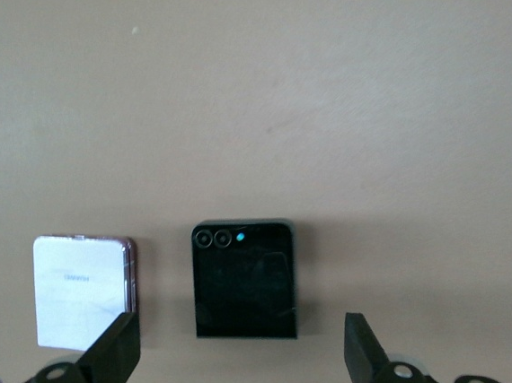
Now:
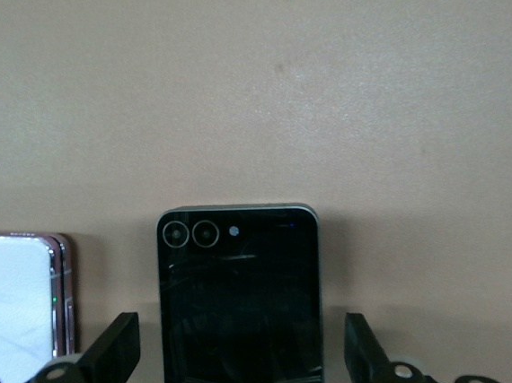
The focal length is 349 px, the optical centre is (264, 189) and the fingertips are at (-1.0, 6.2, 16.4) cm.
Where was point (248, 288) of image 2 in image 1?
[249, 272]
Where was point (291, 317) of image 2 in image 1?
[275, 291]
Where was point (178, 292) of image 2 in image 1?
[205, 276]
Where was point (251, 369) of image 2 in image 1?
[251, 323]
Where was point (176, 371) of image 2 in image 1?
[204, 325]
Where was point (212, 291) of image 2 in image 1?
[227, 274]
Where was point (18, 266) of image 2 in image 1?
[103, 258]
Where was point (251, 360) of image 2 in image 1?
[252, 318]
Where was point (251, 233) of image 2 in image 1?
[252, 238]
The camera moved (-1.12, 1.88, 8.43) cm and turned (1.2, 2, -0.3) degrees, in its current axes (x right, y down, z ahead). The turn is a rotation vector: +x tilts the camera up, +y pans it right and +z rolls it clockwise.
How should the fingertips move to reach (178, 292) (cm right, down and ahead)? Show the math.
In image 1: (205, 276)
Lens distortion: small
Corrected for the turn = (205, 276) rotated by (-1.2, -2, 0.3) degrees = (192, 284)
Disparity in x = 192 − 178 = 14 px
Pixels from centre = 192 − 264 = -72 px
Depth = (focal length × move right − pixels from centre × move ahead) / disparity = (349 × (-1.12) − (-72) × 8.43) / 14 = (-390.88 − (-606.96)) / 14 = 216.08 / 14 = 15.4 cm
Right of the camera = (x − centre x) × depth / focal length = (178 − 264) × 15.4 / 349 = -3.8 cm
Down from the camera = (y − centre y) × depth / focal length = (292 − 189) × 15.4 / 349 = 4.5 cm
From the fingertips = (right, down, depth) − fingertips = (-3.8, 4.5, 15.4) − (-1.0, 6.2, 16.4) = (-2.8, -1.7, -1.0) cm
Between the fingers? maybe
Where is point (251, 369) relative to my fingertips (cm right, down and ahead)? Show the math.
In image 1: (251, 323)
Lens distortion: small
Corrected for the turn = (251, 323) rotated by (-1.2, -2, 0.3) degrees = (238, 332)
Disparity in y = 332 − 369 = -37 px
Pixels from centre = 332 − 189 = 143 px
Depth = (focal length × move down − pixels from centre × move ahead) / disparity = (349 × 1.88 − 143 × 8.43) / (-37) = (656.12 − 1205.49) / (-37) = -549.37 / (-37) = 14.8 cm
Right of the camera = (x − centre x) × depth / focal length = (251 − 264) × 14.8 / 349 = -0.6 cm
Down from the camera = (y − centre y) × depth / focal length = (369 − 189) × 14.8 / 349 = 7.6 cm
From the fingertips = (right, down, depth) − fingertips = (-0.6, 7.6, 14.8) − (-1.0, 6.2, 16.4) = (0.4, 1.4, -1.6) cm
Between the fingers? maybe
